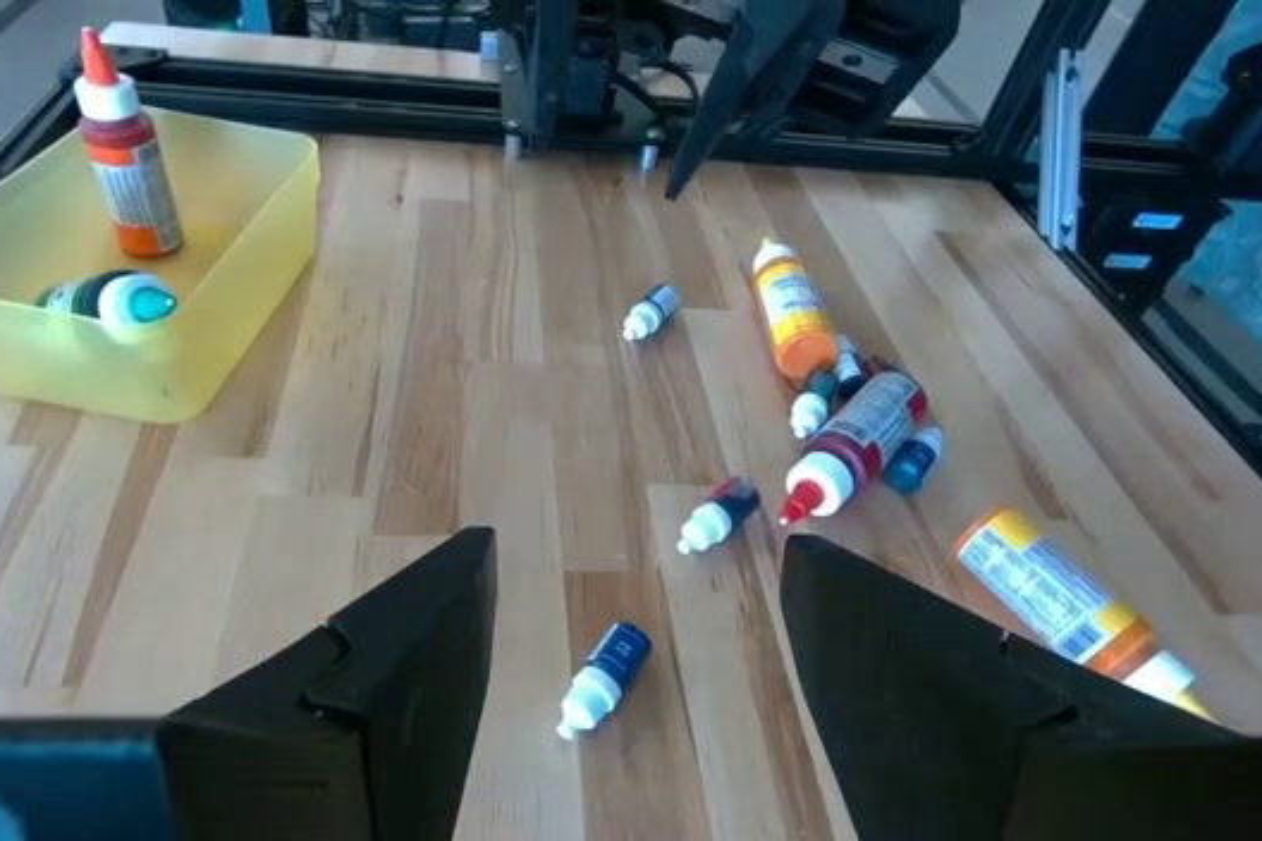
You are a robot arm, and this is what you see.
To have a horizontal scan of the image reach the red-orange bottle at (x=113, y=127) before the orange-labelled bottle at (x=804, y=342), should it begin at the left or right edge?
Options: left | right
Answer:
left
If the picture were flipped upside down, would the red-orange bottle at (x=113, y=127) be below the orange-labelled bottle at (x=804, y=342)?
Options: no | yes
Answer:
yes
If a robot correctly reported which side of the red-orange bottle at (x=113, y=127) the orange-labelled bottle at (x=804, y=342) is on, what did it report, right or left?
Options: right | left
Answer:
right
